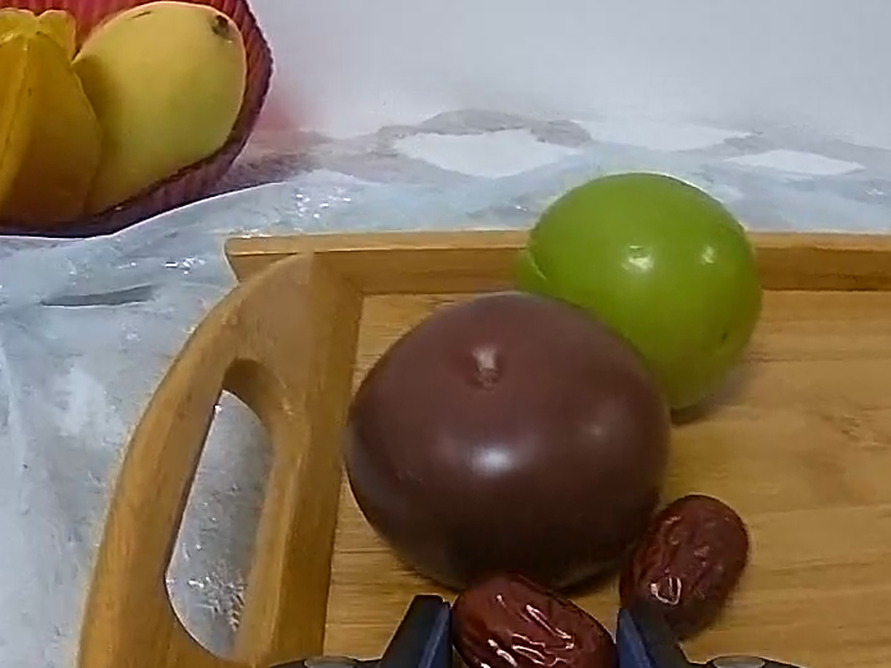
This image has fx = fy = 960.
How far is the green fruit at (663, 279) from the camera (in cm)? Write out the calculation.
Physical size ≈ 5.7 cm
Opposite edges: (561, 197), (746, 345)
Apparent size = √((746 - 561)² + (345 - 197)²) = 237 px
Distance = focal length × physical size / apparent size = 960 × 5.7 / 237 = 23.1 cm
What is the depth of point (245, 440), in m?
0.23
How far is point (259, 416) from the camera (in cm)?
22.3
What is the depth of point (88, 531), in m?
0.20
